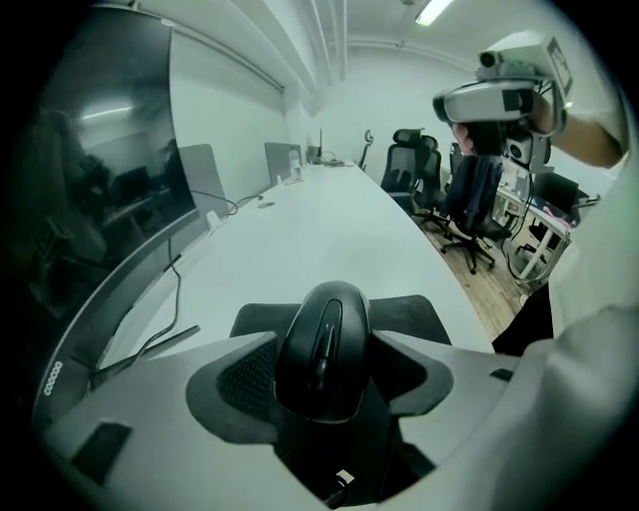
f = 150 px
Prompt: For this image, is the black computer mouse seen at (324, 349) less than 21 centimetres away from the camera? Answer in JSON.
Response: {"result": true}

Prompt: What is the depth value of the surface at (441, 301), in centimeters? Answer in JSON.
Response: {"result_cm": 17.9}

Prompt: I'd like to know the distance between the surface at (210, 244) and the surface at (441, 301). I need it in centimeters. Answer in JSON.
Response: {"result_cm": 50.4}

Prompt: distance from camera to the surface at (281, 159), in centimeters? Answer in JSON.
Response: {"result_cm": 87.1}

